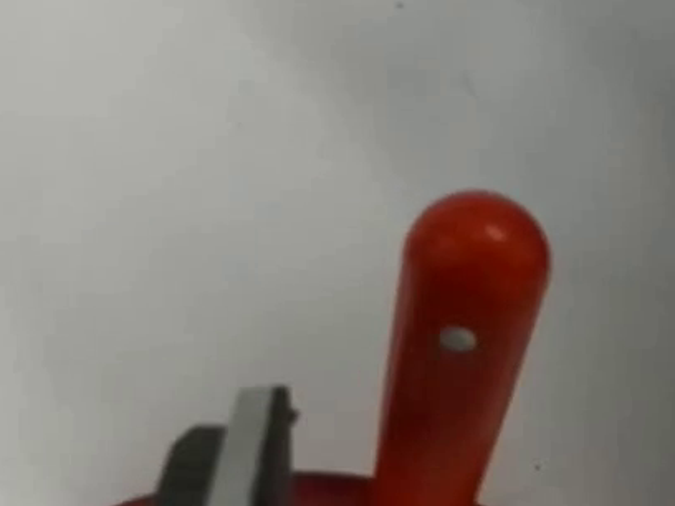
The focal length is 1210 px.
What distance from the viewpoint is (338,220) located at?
24.2cm

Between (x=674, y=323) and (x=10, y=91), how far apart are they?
140 mm

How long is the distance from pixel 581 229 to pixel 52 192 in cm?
10.5

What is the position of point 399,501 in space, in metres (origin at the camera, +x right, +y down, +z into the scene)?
(0.010, 0.041, 0.198)

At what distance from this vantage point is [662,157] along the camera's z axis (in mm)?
244

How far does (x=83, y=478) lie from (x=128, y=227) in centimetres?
5.2

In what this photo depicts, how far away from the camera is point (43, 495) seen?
0.810ft

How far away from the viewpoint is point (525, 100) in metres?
0.241

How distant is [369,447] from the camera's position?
0.248m

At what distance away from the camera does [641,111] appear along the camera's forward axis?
0.242 m

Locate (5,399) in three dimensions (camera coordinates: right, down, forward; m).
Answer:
(-0.066, 0.029, 0.244)

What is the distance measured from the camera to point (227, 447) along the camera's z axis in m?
0.136

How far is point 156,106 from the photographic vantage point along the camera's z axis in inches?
9.40

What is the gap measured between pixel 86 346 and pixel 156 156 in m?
0.041

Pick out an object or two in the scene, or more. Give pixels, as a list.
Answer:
- spoon handle (465, 359)
